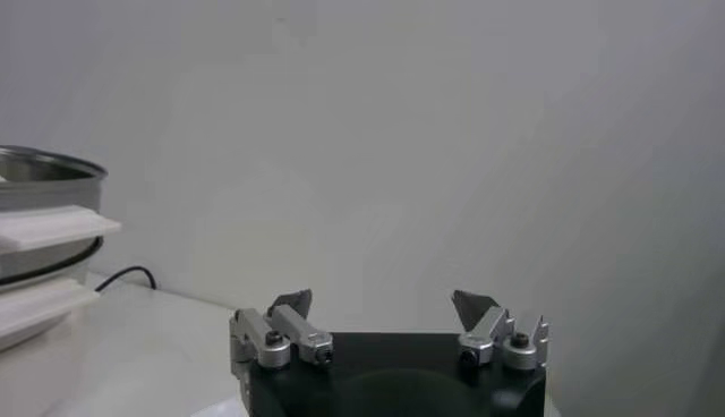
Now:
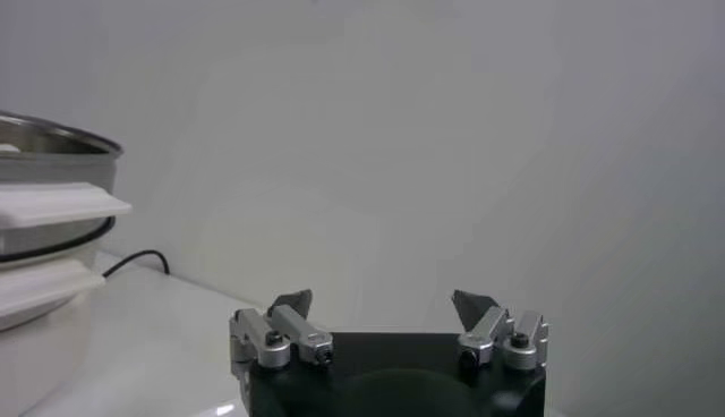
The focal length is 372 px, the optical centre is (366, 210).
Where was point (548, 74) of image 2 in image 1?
[502, 77]
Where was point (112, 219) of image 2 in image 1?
[100, 238]
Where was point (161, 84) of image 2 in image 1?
[136, 104]
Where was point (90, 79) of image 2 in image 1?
[64, 103]
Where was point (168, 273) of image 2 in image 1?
[155, 288]
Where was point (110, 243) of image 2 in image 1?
[94, 263]
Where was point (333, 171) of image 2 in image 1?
[310, 178]
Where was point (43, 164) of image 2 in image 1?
[35, 191]
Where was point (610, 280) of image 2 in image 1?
[571, 262]
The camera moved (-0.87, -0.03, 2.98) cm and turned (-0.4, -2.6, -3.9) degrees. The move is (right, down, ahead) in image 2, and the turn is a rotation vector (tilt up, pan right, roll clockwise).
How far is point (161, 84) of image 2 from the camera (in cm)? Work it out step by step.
In image 1: (136, 104)
Lens distortion: small
Corrected for the turn = (136, 104) rotated by (0.4, 2.6, 3.9) degrees = (166, 89)
Parallax in x = 166 − 161 = 5 px, too small to triangulate
Depth by eye ≈ 58.6 cm
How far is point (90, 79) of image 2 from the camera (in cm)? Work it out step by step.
In image 1: (64, 103)
Lens distortion: small
Corrected for the turn = (64, 103) rotated by (0.4, 2.6, 3.9) degrees = (98, 85)
Parallax in x = 98 − 90 = 8 px, too small to triangulate
Depth by eye ≈ 61.4 cm
